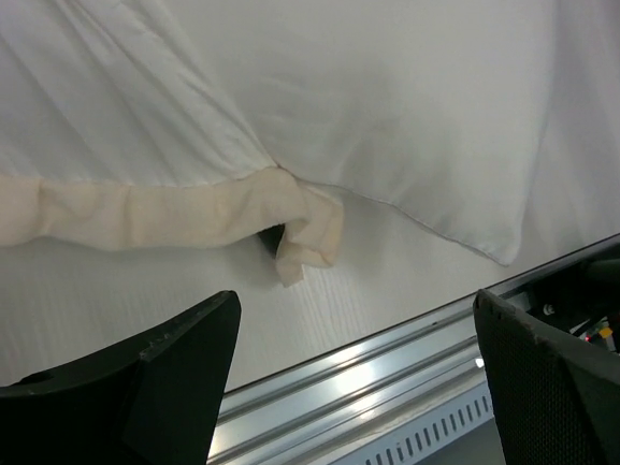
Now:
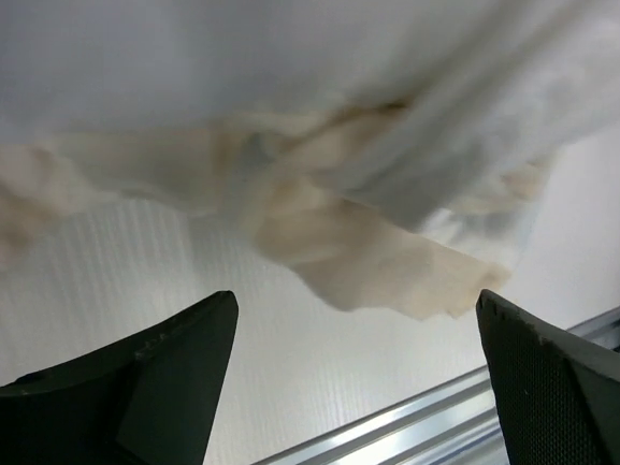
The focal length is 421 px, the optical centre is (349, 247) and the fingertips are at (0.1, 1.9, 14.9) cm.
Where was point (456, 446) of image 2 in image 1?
[421, 381]
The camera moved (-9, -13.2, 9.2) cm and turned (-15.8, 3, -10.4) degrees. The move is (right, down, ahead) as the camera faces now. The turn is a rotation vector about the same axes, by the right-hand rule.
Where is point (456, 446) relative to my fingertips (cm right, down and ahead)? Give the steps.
Same point in image 1: (421, 381)
Lens distortion: small
Corrected for the turn = (421, 381) rotated by (15.8, -3, 10.4) degrees = (382, 269)
Parallax in y = 269 − 446 = -177 px
Pixels from centre = 269 − 247 = 22 px
Depth = (focal length × move down − pixels from centre × move ahead) ÷ parallax = (421 × (-13.2) − 22 × 9.2) ÷ (-177) = (-5557.2 − 202.4) ÷ (-177) = -5759.6 ÷ (-177) = 32.5 cm
Right of the camera = (x − centre x) × depth ÷ focal length = (456 − 349) × 32.5 ÷ 421 = 8.3 cm
Down from the camera = (y − centre y) × depth ÷ focal length = (446 − 247) × 32.5 ÷ 421 = 15.4 cm
Offset = (right, down, depth) − fingertips = (8.3, 15.4, 32.5) − (0.1, 1.9, 14.9) = (8.2, 13.5, 17.6) cm
Between the fingers? no
